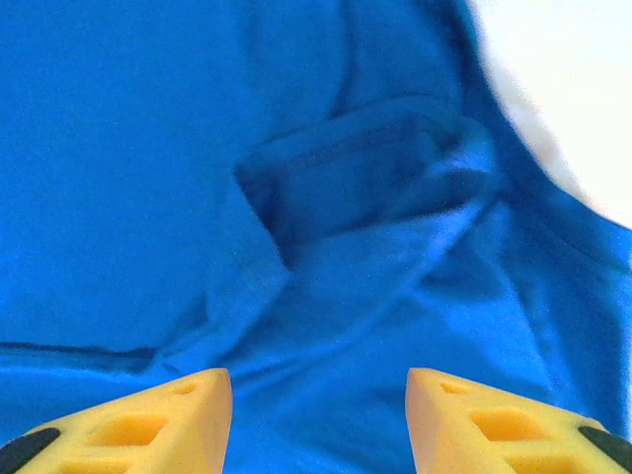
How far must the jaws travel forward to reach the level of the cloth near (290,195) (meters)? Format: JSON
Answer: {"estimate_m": 0.116}
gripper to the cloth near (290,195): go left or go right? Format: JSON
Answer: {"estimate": "left"}
